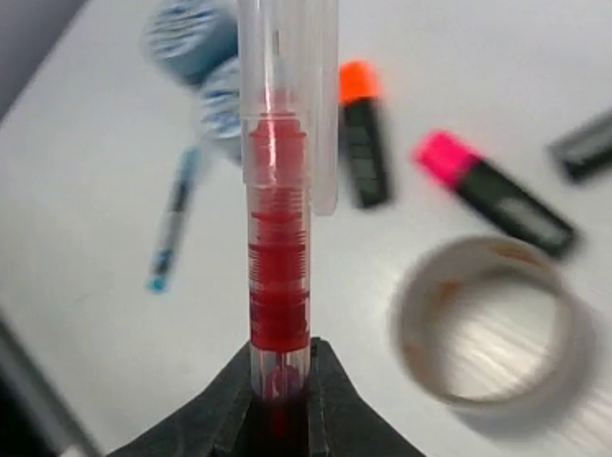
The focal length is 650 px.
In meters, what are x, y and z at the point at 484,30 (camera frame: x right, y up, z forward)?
(0.114, 0.126, 0.417)

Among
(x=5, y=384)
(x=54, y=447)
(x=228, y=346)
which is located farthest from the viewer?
(x=5, y=384)

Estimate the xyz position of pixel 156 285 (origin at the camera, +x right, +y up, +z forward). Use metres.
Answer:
(-0.108, -0.042, 0.466)

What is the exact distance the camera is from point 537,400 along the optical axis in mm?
309

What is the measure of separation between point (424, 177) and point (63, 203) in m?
0.329

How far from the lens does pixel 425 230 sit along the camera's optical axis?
14.95 inches

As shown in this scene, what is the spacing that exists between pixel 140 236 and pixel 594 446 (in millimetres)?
347

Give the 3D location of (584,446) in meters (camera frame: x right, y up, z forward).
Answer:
(0.130, -0.102, 0.292)

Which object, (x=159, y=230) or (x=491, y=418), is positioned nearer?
(x=491, y=418)

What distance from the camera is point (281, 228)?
0.313ft

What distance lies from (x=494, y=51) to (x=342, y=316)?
7.50 inches

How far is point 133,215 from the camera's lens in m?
0.511

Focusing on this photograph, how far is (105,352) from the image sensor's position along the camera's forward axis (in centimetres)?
46.8

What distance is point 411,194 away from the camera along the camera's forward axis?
0.394 meters

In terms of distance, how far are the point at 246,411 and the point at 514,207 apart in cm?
27.2

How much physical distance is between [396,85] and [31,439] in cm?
36.0

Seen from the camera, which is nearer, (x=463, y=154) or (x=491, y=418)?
(x=491, y=418)

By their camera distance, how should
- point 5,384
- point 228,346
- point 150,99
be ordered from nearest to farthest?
point 228,346 < point 5,384 < point 150,99

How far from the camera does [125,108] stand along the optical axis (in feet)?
1.876

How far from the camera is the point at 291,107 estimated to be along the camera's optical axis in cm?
9.3

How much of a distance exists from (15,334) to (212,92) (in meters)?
0.275

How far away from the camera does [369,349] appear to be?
1.201ft

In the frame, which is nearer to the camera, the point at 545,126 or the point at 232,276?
the point at 545,126
